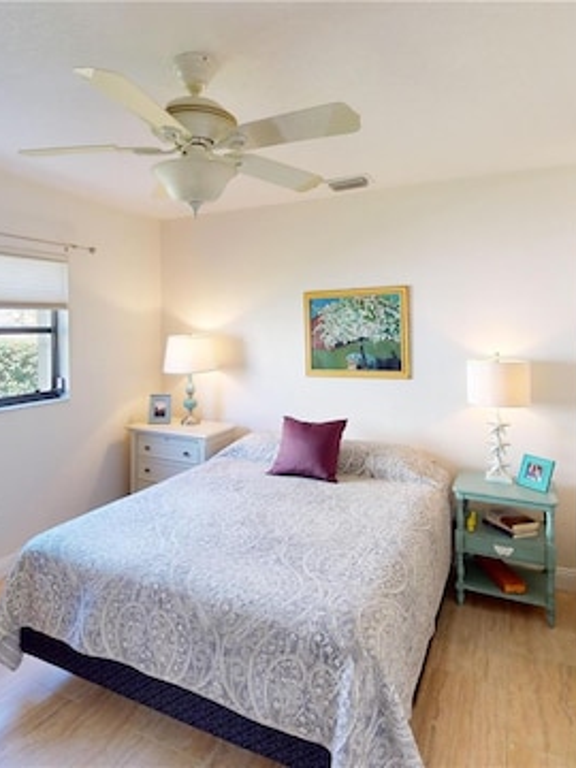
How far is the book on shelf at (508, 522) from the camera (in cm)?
288.7
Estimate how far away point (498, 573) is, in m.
2.877
